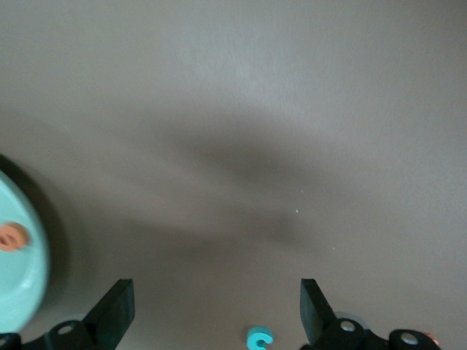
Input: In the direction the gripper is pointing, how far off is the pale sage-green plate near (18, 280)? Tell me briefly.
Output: I'd say 90 mm.
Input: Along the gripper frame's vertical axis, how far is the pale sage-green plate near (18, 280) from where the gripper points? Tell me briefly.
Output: You'd move 40 mm down.
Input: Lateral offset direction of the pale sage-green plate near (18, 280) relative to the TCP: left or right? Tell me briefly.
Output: Should be left.
